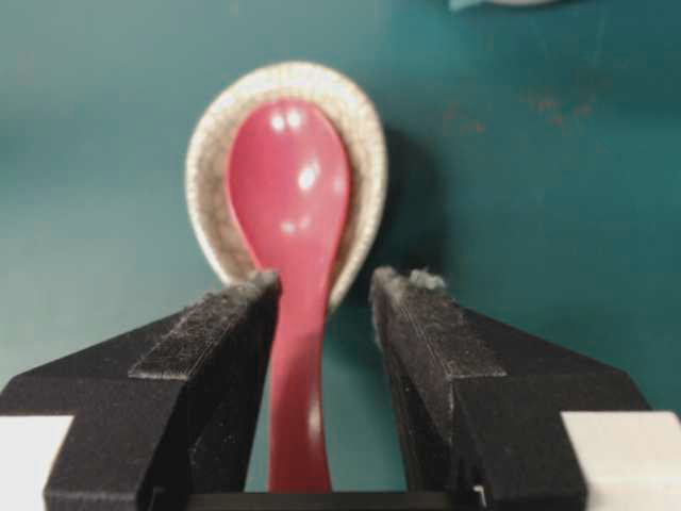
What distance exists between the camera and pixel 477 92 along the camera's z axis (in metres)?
0.232

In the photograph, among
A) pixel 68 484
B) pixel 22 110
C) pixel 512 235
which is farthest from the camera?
pixel 22 110

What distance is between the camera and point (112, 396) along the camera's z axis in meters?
0.089

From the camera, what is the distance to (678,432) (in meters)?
0.080

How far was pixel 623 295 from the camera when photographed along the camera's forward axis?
0.632 ft

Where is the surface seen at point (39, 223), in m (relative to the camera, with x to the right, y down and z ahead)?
(-0.109, -0.016, 0.254)

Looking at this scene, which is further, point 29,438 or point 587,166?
point 587,166

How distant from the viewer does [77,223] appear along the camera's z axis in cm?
25.0

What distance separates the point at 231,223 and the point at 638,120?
13.0 cm

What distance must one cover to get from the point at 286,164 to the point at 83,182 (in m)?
0.089

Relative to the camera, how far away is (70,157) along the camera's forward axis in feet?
0.866

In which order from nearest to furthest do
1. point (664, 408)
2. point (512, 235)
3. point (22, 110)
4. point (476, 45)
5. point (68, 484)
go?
point (68, 484) → point (664, 408) → point (512, 235) → point (476, 45) → point (22, 110)

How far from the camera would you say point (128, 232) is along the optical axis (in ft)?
0.797

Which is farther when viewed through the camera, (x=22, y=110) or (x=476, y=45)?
(x=22, y=110)

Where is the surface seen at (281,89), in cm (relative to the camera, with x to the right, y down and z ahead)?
(-1.7, -5.6, 21.9)

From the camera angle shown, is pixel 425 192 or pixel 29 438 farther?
pixel 425 192

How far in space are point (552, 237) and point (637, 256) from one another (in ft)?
0.078

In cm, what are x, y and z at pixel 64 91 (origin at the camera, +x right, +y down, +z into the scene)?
(-11.0, -7.1, 28.0)

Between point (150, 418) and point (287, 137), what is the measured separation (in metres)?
0.144

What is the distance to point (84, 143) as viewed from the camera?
26.5 cm

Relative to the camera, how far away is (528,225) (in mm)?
208

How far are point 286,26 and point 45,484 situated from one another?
8.82 inches

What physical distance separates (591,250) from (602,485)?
0.449 feet
